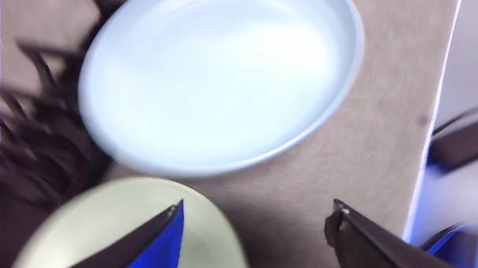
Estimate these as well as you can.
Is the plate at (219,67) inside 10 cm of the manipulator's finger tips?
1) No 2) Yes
1) No
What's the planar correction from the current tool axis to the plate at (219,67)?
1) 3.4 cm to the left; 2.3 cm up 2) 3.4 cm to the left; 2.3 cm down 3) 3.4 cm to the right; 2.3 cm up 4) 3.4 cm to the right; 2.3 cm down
1) 3.4 cm to the left; 2.3 cm up
